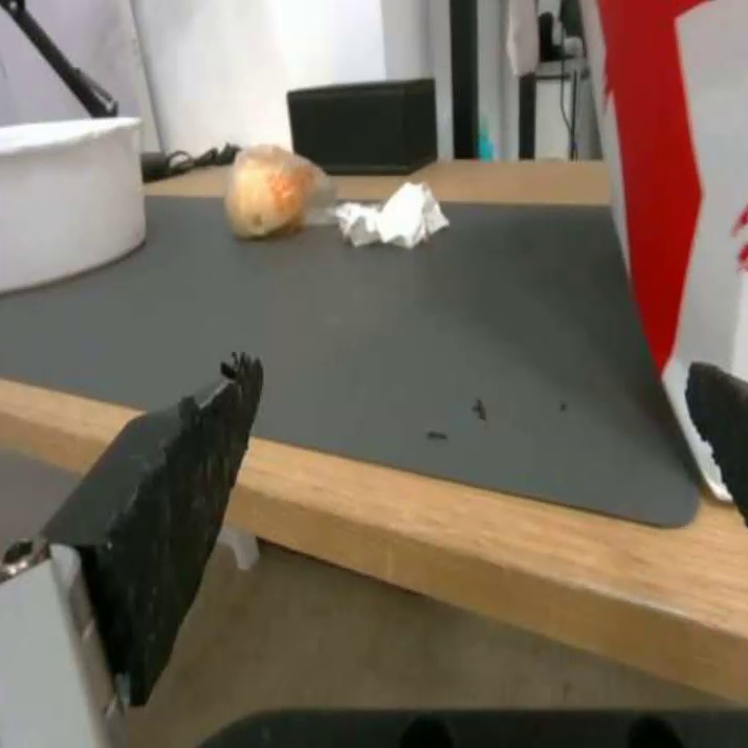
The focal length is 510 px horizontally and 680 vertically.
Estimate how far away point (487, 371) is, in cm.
30.5
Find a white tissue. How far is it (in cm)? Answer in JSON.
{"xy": [409, 218], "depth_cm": 47.3}
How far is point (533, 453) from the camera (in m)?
0.25
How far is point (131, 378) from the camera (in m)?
0.32
